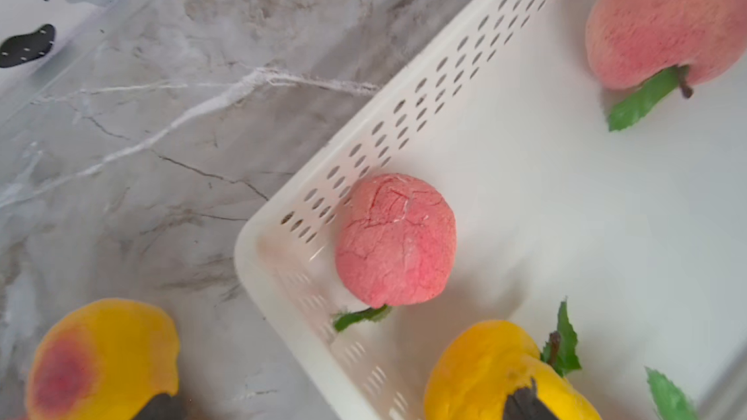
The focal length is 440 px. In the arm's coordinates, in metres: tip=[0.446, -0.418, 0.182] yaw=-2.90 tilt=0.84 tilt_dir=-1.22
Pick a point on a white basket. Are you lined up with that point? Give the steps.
White basket: at (740, 235)
Where the gripper would land if it went straight down: (379, 369)
Gap right in the image ~ 0.196 m
Gap up in the image ~ 0.062 m
Image right, in the arm's axes = (cos(yaw), sin(yaw)) = (cos(-2.90), sin(-2.90)) = (-0.971, -0.239)
Image up, in the arm's axes = (-sin(yaw), cos(yaw)) = (0.239, -0.971)
Move = gap right * image right + gap up * image up = 0.196 * (-0.971, -0.239) + 0.062 * (0.239, -0.971) = (-0.175, -0.107) m
Goal = tip + move = (0.446, -0.418) + (-0.175, -0.107) = (0.271, -0.525) m
Distance to move = sqrt((-0.175)**2 + (-0.107)**2) = 0.205 m
Lined up (within 0.02 m)? 0.205 >= 0.02, so no
